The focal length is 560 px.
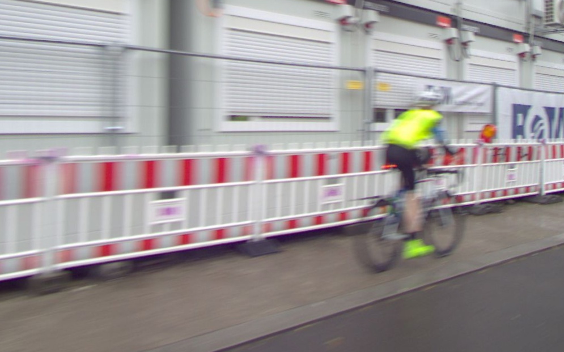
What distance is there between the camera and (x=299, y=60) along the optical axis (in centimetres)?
657

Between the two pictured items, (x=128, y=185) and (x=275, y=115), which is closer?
(x=128, y=185)

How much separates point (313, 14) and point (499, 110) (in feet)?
14.3

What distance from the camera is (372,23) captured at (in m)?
7.41

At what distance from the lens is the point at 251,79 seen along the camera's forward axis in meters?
6.11

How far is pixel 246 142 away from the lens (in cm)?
607

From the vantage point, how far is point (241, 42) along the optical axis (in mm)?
5964

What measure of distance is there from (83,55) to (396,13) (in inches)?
179

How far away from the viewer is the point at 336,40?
695 cm

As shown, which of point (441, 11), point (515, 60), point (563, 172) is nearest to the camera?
point (441, 11)

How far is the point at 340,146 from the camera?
709cm

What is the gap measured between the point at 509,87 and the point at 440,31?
2.08 metres

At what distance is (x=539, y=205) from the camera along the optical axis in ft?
32.1

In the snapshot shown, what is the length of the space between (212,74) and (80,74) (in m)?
1.41

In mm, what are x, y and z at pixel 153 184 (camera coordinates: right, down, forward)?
(-1163, 73, 5084)

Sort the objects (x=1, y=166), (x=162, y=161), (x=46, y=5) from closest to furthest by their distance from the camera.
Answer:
(x=1, y=166)
(x=46, y=5)
(x=162, y=161)

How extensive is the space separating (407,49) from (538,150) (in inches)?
145

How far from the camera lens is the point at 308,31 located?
6644 millimetres

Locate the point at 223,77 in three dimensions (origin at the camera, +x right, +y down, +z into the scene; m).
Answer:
(-0.62, -1.00, 5.85)

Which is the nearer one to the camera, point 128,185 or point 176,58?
point 128,185

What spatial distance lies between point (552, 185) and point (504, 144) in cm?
193

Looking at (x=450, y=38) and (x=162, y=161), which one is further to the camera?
(x=450, y=38)

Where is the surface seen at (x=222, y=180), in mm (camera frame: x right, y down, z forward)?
(-594, 33, 5598)
